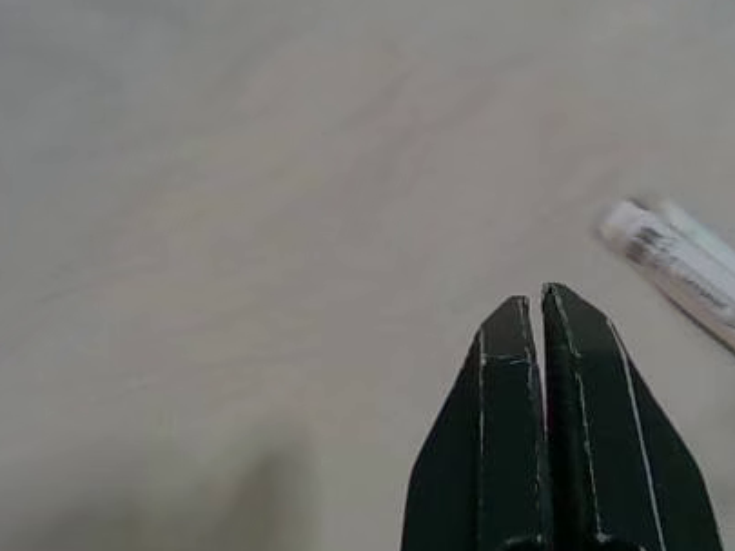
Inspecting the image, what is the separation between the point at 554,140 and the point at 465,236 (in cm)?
7.3

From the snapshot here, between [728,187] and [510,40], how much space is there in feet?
0.46

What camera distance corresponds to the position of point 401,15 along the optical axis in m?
0.40

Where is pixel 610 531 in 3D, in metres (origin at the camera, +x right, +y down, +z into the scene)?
(0.022, 0.023, 0.065)

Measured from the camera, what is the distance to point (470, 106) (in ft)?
1.21

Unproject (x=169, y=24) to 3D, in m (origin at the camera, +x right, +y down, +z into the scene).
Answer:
(-0.109, -0.139, 0.409)

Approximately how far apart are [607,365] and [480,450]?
1.8cm

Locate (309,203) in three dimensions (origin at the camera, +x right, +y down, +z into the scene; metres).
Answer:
(-0.026, -0.033, 0.345)

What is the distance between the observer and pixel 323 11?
40.8 centimetres

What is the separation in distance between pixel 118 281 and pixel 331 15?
0.19m

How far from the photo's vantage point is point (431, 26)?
39.8 centimetres

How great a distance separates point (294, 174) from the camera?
354 millimetres

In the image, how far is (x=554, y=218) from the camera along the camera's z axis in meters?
0.33

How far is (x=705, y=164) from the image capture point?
0.34m

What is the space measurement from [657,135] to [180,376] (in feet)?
0.82

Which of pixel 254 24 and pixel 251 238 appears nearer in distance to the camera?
pixel 251 238

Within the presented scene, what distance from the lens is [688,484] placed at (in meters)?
0.07

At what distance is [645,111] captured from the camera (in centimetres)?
35.9

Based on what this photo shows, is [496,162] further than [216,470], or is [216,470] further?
[496,162]

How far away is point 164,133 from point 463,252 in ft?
0.53
